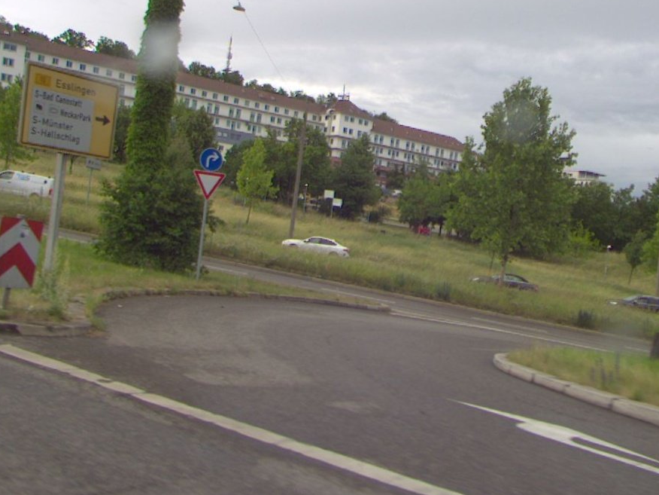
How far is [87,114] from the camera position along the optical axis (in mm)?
14986

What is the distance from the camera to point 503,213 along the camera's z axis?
36.1 m

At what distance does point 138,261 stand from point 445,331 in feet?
27.8

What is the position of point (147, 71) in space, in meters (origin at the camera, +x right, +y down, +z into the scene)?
(-5.05, -4.72, 21.02)

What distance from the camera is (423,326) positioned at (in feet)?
69.4

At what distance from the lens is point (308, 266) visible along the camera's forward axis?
1339 inches

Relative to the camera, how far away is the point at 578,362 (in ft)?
37.0

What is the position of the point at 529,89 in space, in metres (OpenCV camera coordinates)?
(9.97, -7.59, 36.20)

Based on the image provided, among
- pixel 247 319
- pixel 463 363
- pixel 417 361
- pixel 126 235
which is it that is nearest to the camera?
pixel 417 361

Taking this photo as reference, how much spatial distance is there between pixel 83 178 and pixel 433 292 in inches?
2192

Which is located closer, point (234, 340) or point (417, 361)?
point (234, 340)

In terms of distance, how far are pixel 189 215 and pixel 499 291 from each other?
66.2 feet

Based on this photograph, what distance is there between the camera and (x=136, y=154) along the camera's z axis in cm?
2090

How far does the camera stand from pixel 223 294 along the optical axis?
19.4 metres

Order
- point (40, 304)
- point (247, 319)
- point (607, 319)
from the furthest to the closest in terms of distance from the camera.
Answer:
1. point (607, 319)
2. point (247, 319)
3. point (40, 304)

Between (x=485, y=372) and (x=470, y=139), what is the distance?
26.7 metres

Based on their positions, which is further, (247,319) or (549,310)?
(549,310)

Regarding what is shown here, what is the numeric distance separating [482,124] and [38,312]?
30723 mm

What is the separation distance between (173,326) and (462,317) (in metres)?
18.6

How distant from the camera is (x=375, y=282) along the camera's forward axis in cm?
3348

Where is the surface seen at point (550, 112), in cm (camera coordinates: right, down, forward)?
(1079, -632, 3541)

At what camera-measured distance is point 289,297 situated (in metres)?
21.9

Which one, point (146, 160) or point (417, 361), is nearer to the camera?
point (417, 361)
